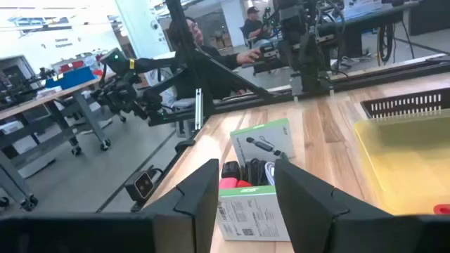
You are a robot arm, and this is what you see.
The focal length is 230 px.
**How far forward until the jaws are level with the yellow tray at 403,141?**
254 millimetres

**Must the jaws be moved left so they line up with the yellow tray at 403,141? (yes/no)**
no

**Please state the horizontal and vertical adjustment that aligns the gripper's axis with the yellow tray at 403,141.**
right 291 millimetres, down 100 millimetres

